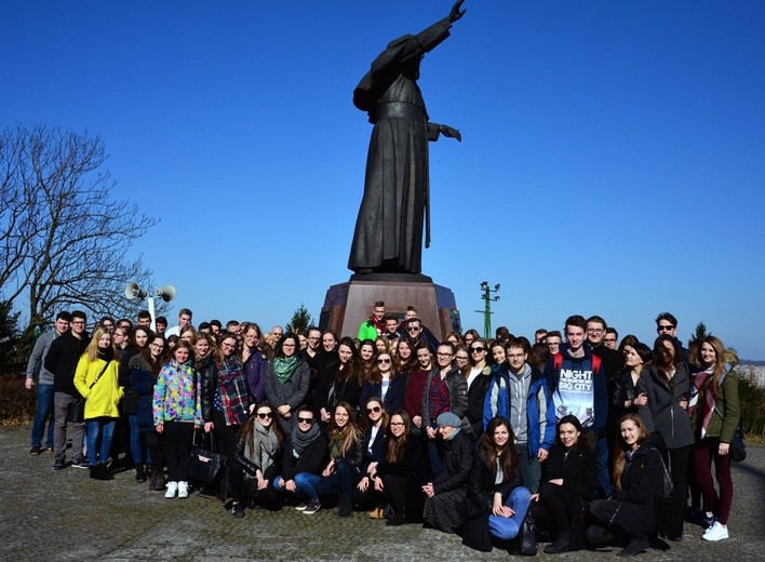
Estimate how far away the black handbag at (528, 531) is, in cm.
515.2
